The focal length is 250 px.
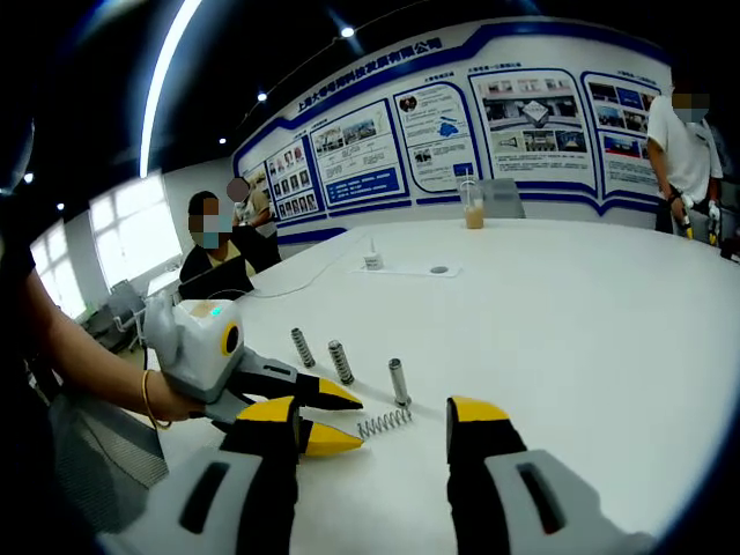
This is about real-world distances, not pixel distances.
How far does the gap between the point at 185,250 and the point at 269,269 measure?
13.833ft

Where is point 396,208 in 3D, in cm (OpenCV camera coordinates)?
(22.8, -81.9, 248.7)

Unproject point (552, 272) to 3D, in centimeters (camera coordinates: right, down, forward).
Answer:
(36.0, -2.7, 39.7)

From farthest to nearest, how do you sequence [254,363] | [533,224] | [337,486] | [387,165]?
[387,165] → [533,224] → [254,363] → [337,486]

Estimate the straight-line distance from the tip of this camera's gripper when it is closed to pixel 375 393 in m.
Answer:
0.14

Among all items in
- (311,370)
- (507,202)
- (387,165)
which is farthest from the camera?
(387,165)

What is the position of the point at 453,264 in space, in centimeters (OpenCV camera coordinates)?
(18.3, -5.0, 54.0)

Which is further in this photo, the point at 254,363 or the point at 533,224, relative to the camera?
the point at 533,224

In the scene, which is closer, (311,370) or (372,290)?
(311,370)

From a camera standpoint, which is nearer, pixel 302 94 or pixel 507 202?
pixel 507 202

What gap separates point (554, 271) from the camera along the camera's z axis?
0.40 m

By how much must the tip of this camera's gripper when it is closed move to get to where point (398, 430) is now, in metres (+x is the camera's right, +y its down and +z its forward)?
(0.018, 0.073, 0.071)

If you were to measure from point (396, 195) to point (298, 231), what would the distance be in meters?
1.85

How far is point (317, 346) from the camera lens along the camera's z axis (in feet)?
1.17

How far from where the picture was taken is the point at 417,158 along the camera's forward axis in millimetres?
2066

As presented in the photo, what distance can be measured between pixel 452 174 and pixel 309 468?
2.28 m

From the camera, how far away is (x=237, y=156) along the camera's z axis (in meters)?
3.71

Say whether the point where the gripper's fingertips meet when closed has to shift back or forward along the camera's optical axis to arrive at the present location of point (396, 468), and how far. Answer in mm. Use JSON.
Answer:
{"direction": "forward", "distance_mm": 34}

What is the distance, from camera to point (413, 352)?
29.9cm

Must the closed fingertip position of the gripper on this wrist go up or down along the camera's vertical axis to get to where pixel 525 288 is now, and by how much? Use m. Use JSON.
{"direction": "up", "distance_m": 0.057}

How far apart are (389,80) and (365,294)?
2398 mm

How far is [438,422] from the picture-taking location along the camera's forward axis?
0.19 meters

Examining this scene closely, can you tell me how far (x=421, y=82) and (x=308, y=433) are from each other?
2504mm

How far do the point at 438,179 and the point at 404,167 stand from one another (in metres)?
0.38

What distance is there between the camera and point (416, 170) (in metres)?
2.13

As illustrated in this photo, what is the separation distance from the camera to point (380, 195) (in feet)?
8.21

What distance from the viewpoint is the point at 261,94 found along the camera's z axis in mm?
2138
